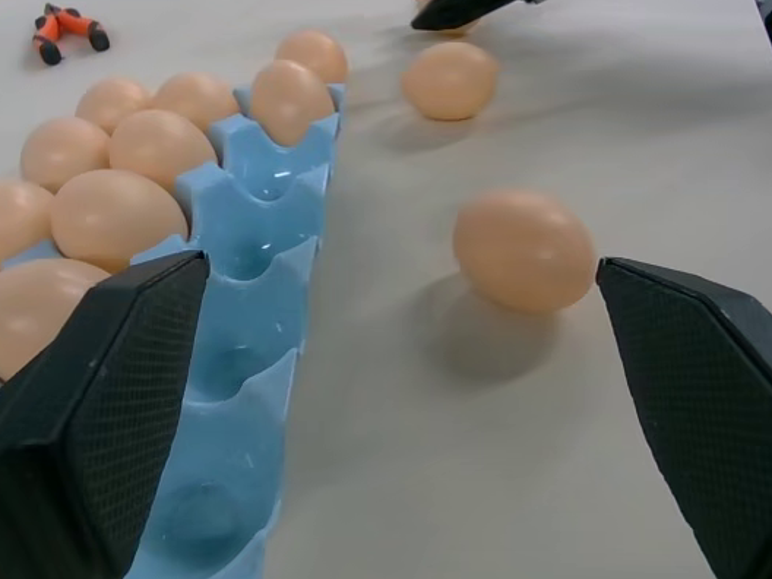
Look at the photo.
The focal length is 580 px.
3 centimetres of clearance, enough for the egg seen at (525, 250)? Reply YES or NO.
NO
Work out how far the egg seen at (525, 250) is from the camera's viewpoint. Answer in cm.
That's 16.1 centimetres.
